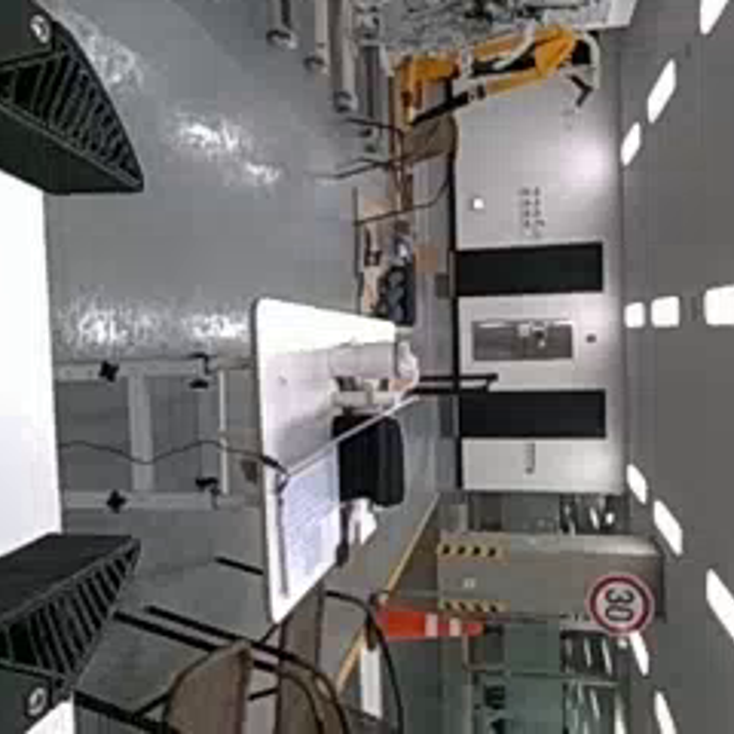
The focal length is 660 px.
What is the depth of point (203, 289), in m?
2.524
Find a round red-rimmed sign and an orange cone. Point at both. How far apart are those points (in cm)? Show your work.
Round red-rimmed sign: pixel (622, 600), depth ≈ 467.8 cm
Orange cone: pixel (411, 625), depth ≈ 476.0 cm
Difference in the image plane ≈ 150.8 cm
Depth difference = 476.0 − 467.8 = 8.2 cm
Straight-line distance = √(difference in the image plane² + depth difference²) = √(150.8² + 8.2²) = 151.0 cm
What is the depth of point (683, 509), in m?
6.518
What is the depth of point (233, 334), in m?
2.775
